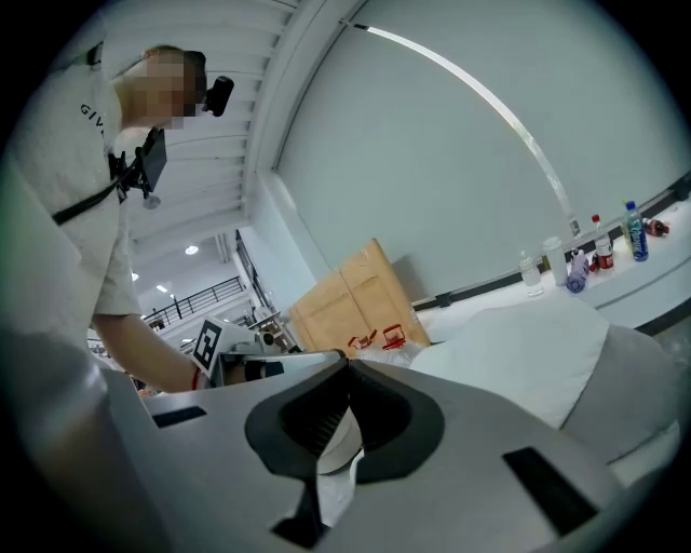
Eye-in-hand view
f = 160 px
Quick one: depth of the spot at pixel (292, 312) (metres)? About 2.57 m.
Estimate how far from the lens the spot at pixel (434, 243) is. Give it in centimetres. About 95 cm.
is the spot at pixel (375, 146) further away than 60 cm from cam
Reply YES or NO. YES.
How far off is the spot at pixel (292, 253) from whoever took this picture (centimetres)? About 195 cm.
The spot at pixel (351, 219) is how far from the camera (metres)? About 1.38 m.
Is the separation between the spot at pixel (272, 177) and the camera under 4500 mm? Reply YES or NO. YES.
